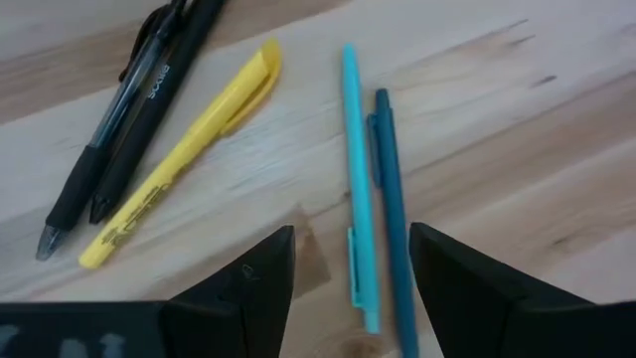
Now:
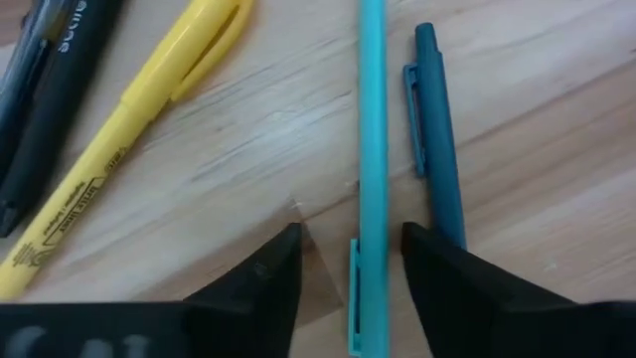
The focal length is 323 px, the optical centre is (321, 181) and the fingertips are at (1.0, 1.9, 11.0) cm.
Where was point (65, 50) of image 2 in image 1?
[152, 97]
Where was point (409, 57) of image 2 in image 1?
[372, 109]
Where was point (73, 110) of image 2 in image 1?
[150, 137]
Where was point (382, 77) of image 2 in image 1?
[360, 123]
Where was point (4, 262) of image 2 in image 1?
[95, 240]
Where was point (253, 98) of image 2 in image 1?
[275, 135]
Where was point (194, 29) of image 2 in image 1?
[241, 88]
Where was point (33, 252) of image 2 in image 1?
[116, 234]
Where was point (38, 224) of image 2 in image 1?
[121, 214]
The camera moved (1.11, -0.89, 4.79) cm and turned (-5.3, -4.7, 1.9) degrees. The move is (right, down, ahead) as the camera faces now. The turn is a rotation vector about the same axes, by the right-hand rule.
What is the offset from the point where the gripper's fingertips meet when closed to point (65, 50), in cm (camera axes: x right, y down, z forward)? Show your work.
Match in image 1: (152, 97)
Lens distortion: small
Without the rotation = (152, 97) rotated by (5.3, 4.7, -1.9) degrees = (177, 73)
Parallax in x = 177 - 65 = 112 px
Pixels from centre = 177 - 321 = -144 px
Depth = (focal length * move right - pixels from centre * move ahead) / parallax = (323 * 1.11 - (-144) * 4.79) / 112 = (358.53 - (-689.76)) / 112 = 1048.29 / 112 = 9.4 cm
Right of the camera = (x - centre x) * depth / focal length = (65 - 321) * 9.4 / 323 = -7.5 cm
Down from the camera = (y - centre y) * depth / focal length = (50 - 181) * 9.4 / 323 = -3.8 cm
From the fingertips = (right, down, depth) - fingertips = (-7.5, -3.8, 9.4) - (1.0, 1.9, 11.0) = (-8.5, -5.7, -1.6) cm
Between the fingers? no
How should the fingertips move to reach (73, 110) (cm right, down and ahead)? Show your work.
Match in image 1: (150, 137)
Lens distortion: small
Without the rotation = (150, 137) rotated by (5.3, 4.7, -1.9) degrees = (178, 114)
Parallax in x = 178 - 73 = 105 px
Pixels from centre = 178 - 321 = -143 px
Depth = (focal length * move right - pixels from centre * move ahead) / parallax = (323 * 1.11 - (-143) * 4.79) / 105 = (358.53 - (-684.97)) / 105 = 1043.5 / 105 = 9.9 cm
Right of the camera = (x - centre x) * depth / focal length = (73 - 321) * 9.9 / 323 = -7.6 cm
Down from the camera = (y - centre y) * depth / focal length = (110 - 181) * 9.9 / 323 = -2.2 cm
From the fingertips = (right, down, depth) - fingertips = (-7.6, -2.2, 9.9) - (1.0, 1.9, 11.0) = (-8.6, -4.1, -1.1) cm
Between the fingers? no
